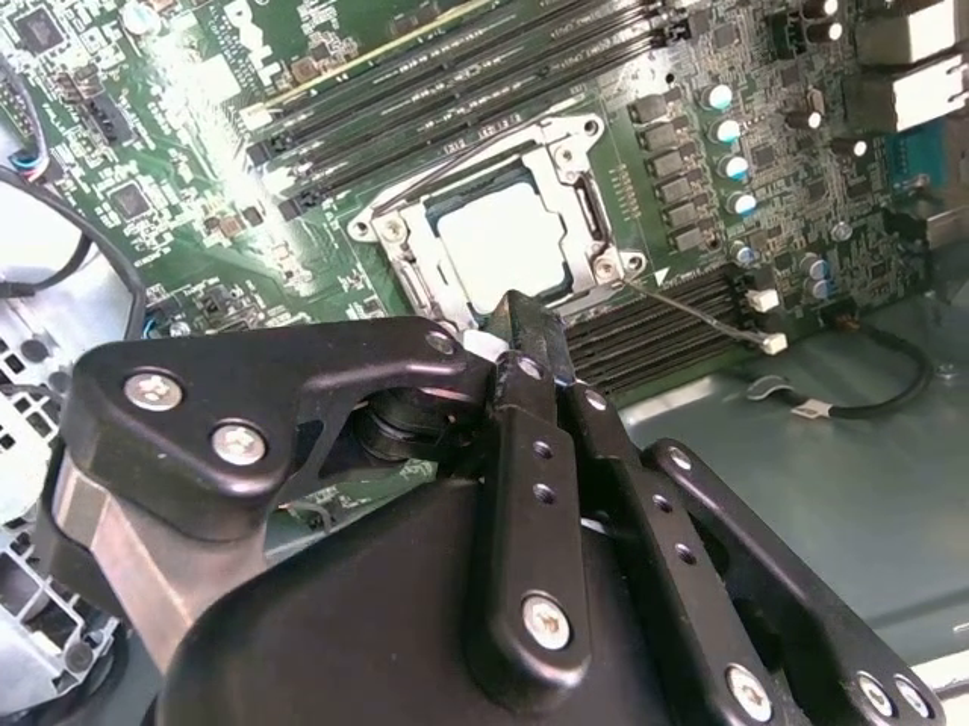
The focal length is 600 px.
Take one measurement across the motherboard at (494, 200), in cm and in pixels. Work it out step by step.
Physical size ≈ 32.4 cm
Edge pixels: (68, 200), (895, 200)
Apparent size = 895 − 68 = 827 px
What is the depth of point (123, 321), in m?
0.259
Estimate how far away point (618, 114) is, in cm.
22.1
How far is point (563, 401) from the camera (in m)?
0.127
